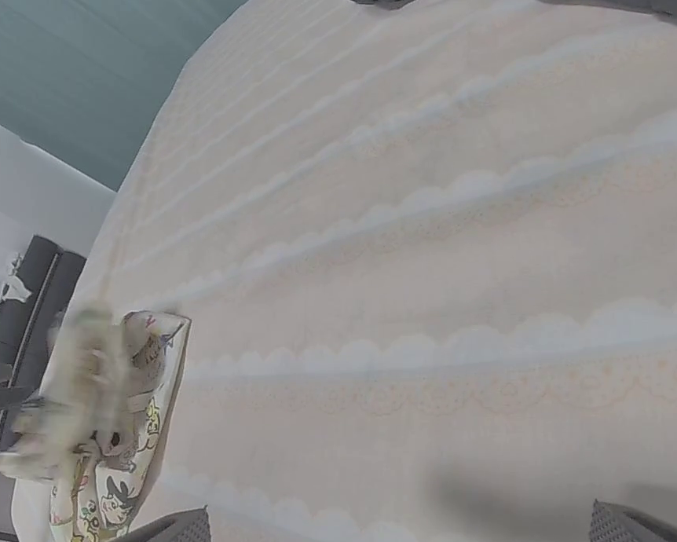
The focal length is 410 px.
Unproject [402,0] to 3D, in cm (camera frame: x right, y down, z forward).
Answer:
(5.5, -25.9, 34.9)

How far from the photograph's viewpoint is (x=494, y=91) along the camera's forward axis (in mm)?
206

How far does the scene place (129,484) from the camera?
0.264 m

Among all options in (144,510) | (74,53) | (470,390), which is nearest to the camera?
(470,390)

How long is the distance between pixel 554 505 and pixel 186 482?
0.737ft

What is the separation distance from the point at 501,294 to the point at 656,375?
0.065 metres

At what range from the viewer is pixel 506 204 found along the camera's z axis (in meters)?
0.167

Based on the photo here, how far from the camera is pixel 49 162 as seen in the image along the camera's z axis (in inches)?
82.65

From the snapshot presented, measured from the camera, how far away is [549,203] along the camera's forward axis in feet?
0.499

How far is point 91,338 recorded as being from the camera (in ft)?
0.986

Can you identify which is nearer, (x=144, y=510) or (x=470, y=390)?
(x=470, y=390)

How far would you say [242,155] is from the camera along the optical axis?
425 mm

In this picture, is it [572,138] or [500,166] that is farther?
[500,166]

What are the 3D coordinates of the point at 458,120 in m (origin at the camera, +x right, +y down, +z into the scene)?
(0.065, -0.085, 0.215)

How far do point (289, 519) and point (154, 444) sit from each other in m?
0.156

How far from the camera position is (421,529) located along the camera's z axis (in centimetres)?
12.7

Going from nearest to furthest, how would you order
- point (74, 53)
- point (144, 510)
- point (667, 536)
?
point (667, 536)
point (144, 510)
point (74, 53)

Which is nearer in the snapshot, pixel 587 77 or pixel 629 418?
pixel 629 418

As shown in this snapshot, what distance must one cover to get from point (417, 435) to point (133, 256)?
529 mm

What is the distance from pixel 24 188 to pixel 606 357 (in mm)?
2660

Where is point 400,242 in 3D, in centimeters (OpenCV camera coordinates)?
(3.1, -1.4, 20.2)

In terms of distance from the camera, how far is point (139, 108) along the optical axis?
1852mm

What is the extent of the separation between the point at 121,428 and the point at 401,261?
0.857ft
